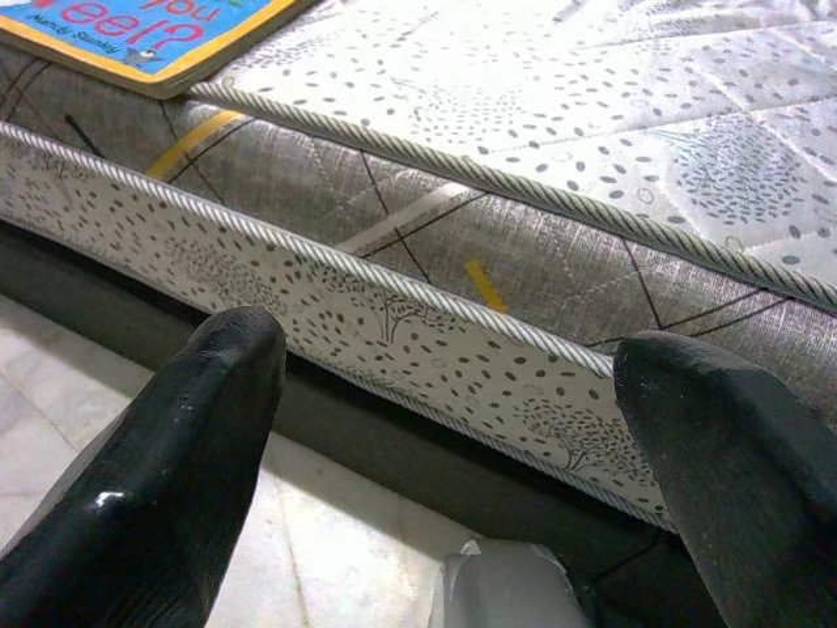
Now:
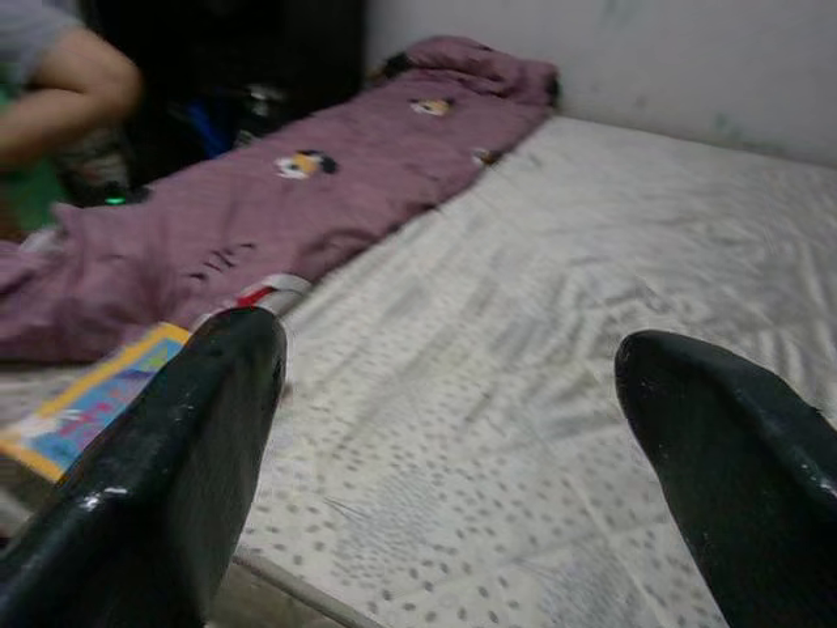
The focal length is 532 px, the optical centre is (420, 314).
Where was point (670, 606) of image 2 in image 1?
out of view
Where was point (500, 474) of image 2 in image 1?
[606, 62]
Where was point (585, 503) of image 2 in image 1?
[716, 84]
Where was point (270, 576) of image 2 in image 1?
[332, 136]
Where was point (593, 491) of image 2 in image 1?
[725, 75]
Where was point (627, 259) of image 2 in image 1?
out of view
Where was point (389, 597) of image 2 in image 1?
[485, 151]
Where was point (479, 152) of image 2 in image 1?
out of view
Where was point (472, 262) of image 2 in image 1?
out of view
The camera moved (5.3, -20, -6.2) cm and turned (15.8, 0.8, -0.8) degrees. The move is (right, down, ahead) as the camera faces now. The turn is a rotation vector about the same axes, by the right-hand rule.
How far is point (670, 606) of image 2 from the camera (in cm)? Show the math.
Match in image 1: out of view, so can't triangulate
Depth by eye ≈ 36.7 cm
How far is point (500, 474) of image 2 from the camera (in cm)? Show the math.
Match in image 1: (606, 62)
Lens distortion: small
Corrected for the turn = (606, 62) rotated by (-15.8, -0.8, 0.8) degrees = (585, 227)
Disparity in y = 227 - 474 = -247 px
Pixels from centre = 227 - 314 = -87 px
Depth = (focal length * move down - pixels from centre * move ahead) / disparity = (532 * (-20) - (-87) * (-6.2)) / (-247) = (-10640 - 539.4) / (-247) = -11179.4 / (-247) = 45.3 cm
